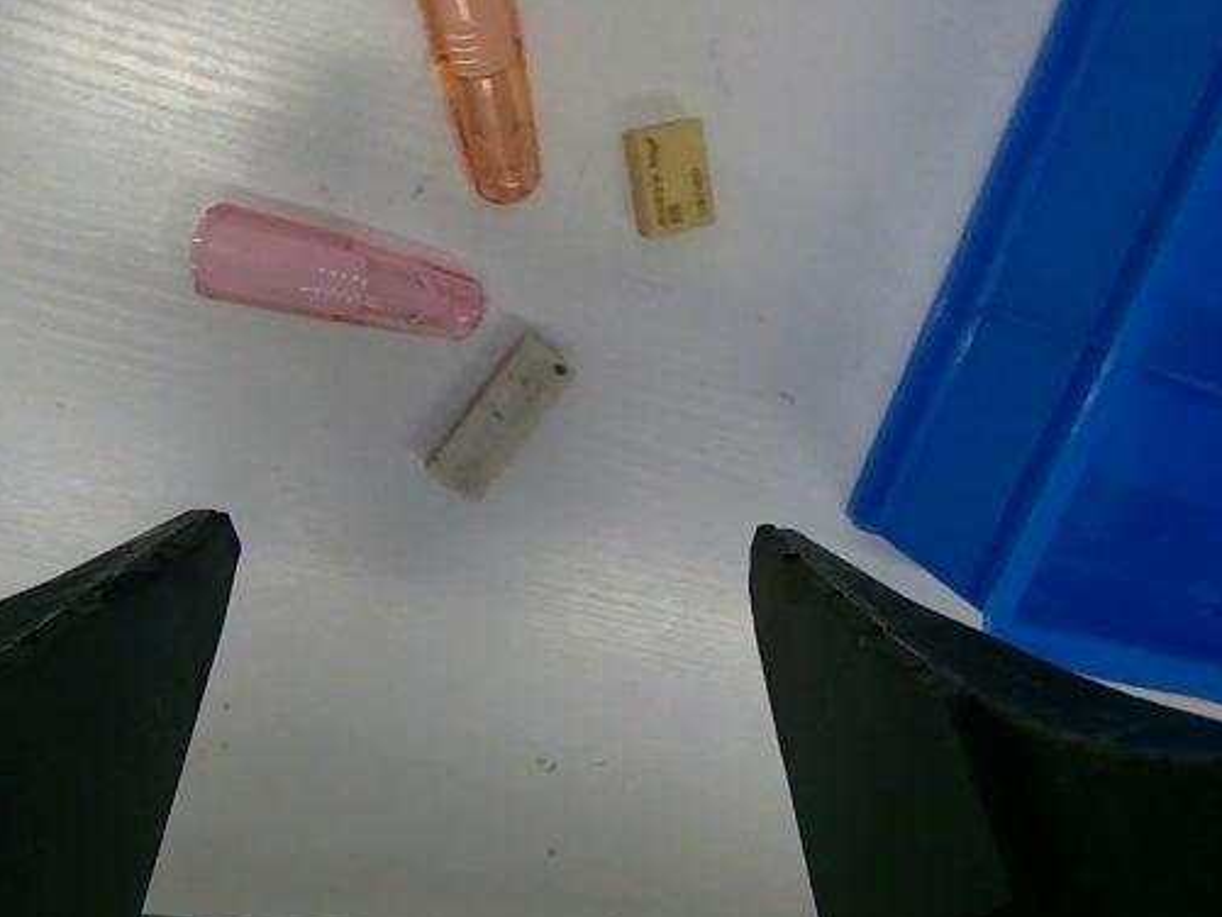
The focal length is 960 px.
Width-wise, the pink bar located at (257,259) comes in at 2.4 centimeters.
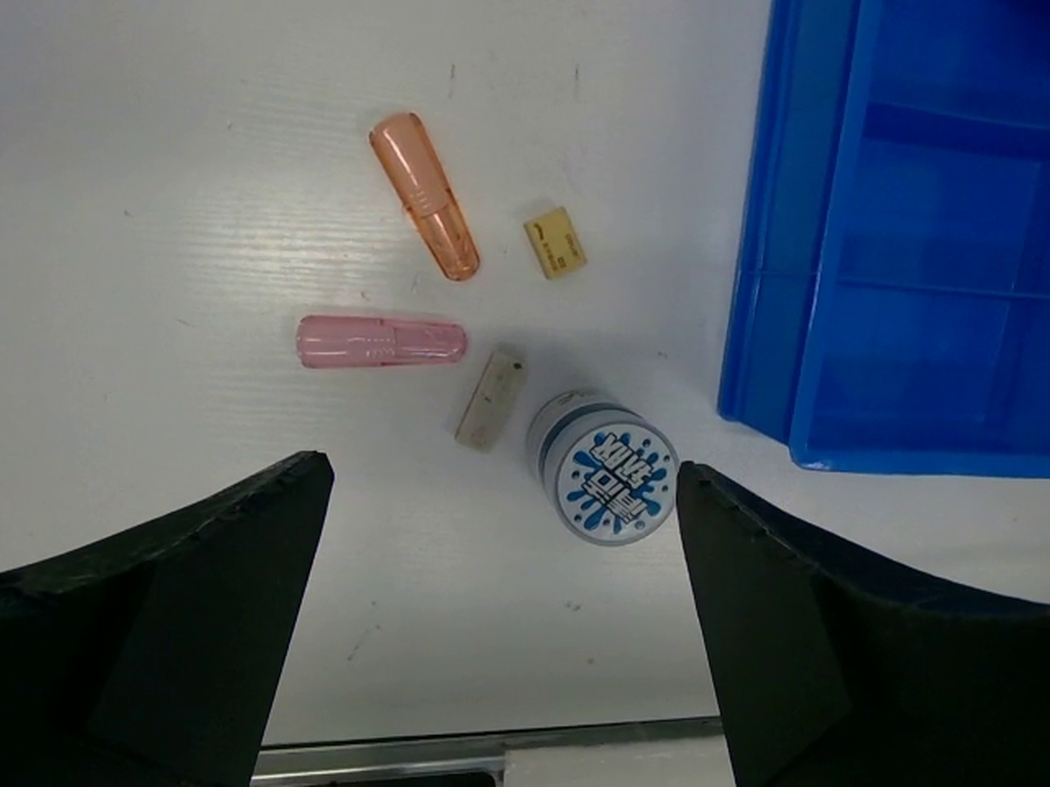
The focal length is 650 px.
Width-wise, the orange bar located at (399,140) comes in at 2.4 centimeters.
